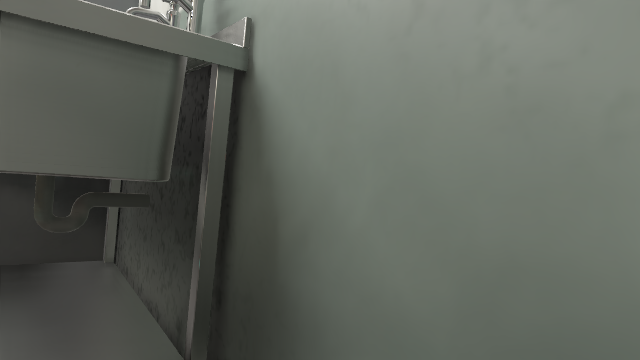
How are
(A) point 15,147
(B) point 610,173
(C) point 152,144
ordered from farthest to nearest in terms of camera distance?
(C) point 152,144
(A) point 15,147
(B) point 610,173

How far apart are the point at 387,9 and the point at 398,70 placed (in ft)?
0.281

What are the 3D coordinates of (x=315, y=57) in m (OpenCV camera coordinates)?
(-0.007, -0.190, 0.629)

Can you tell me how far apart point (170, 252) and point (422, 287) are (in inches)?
35.15

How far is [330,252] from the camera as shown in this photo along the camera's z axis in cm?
56.7

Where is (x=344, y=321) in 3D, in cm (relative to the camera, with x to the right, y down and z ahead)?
(3.2, 18.6, 53.4)

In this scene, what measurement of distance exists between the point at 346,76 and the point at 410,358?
1.200ft

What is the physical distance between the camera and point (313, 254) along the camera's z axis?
1.965ft

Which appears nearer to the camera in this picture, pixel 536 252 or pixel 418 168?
pixel 536 252

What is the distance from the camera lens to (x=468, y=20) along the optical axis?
1.353ft

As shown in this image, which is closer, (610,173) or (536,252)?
(610,173)

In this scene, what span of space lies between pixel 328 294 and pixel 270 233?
183 mm

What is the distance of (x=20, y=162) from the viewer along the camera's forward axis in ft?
2.146

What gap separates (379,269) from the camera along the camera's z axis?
0.489 meters

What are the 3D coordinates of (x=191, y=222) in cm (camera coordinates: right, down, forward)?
(-32.5, 10.8, 102.5)

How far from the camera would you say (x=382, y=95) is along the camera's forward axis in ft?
1.656

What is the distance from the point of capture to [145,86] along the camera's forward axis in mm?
749

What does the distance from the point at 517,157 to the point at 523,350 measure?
0.547 ft

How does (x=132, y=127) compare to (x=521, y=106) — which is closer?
(x=521, y=106)

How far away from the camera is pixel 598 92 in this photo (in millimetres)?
314

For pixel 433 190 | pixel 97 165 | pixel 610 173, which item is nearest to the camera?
pixel 610 173

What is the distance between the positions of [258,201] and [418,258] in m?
0.378

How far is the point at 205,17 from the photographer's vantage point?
1042 mm
